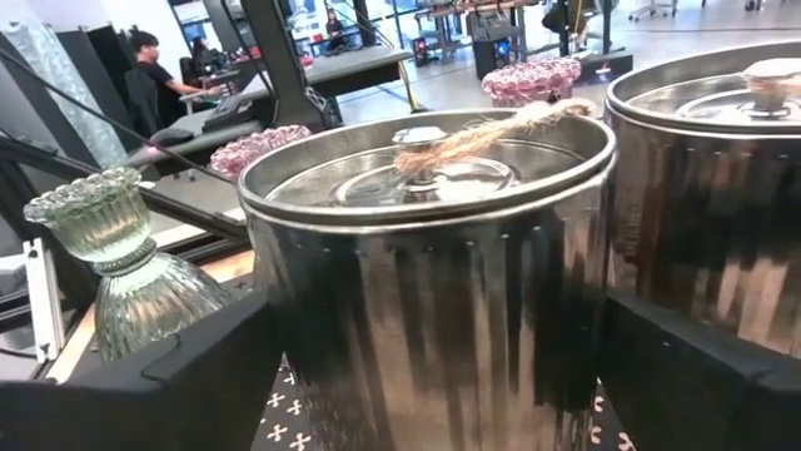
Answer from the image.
Input: wrist camera vertical offset from the gripper axis to the pink holder at column 523, row 83
Output: 5.3 centimetres up in the wrist view.
Input: how much left or right till im lined up with the pink holder at column 523, row 83
Output: About 4.0 centimetres right.
Input: Approach-axis distance from fingertips to the pink holder at column 523, row 83, please.
Output: Looks like 7.5 centimetres.
